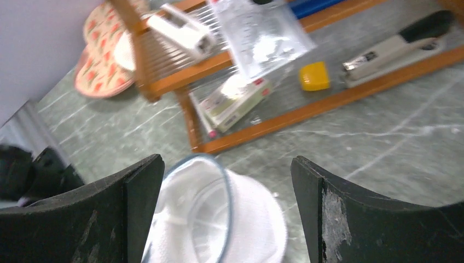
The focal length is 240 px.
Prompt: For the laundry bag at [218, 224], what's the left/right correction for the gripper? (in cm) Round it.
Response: Left: 2 centimetres

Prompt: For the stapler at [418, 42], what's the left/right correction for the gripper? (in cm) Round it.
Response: Right: 26 centimetres

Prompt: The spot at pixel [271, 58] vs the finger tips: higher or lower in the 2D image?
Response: Higher

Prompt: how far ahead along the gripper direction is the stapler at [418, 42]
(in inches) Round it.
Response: About 9 inches

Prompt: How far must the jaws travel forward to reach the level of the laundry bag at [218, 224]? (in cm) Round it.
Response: About 4 centimetres

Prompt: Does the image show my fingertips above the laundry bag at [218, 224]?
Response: Yes

